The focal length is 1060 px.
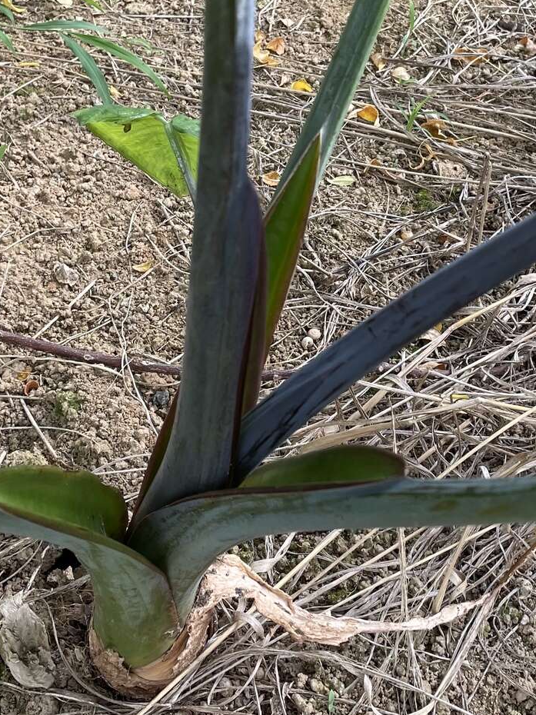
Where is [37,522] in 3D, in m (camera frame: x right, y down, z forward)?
(-0.14, 0.10, 0.70)

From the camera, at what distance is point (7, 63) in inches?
57.5

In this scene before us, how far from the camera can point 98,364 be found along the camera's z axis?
119 centimetres

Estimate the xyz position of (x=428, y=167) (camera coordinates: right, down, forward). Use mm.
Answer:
(214, -252, 1386)

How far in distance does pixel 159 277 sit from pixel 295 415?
51 centimetres

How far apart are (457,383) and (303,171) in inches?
19.0

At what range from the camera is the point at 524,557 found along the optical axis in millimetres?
1049

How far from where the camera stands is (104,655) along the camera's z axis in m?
0.97

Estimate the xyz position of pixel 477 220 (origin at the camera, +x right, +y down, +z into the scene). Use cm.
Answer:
(26, -17, 127)

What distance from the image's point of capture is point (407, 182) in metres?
1.37

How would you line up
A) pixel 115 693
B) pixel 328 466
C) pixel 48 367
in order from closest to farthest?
1. pixel 328 466
2. pixel 115 693
3. pixel 48 367

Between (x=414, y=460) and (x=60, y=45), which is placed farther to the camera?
(x=60, y=45)

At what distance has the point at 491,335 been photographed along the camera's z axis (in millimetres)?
1209

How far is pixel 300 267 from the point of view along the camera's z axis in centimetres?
128

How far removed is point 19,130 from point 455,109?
0.59 meters

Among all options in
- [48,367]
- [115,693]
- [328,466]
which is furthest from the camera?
[48,367]

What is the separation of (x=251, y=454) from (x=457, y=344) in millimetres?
461

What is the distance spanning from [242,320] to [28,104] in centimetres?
84

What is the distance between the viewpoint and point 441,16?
5.07ft

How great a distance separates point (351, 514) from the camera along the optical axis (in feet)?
2.18

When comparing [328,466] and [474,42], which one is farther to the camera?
[474,42]

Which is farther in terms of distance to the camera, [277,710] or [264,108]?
[264,108]

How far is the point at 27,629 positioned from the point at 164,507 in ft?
0.93
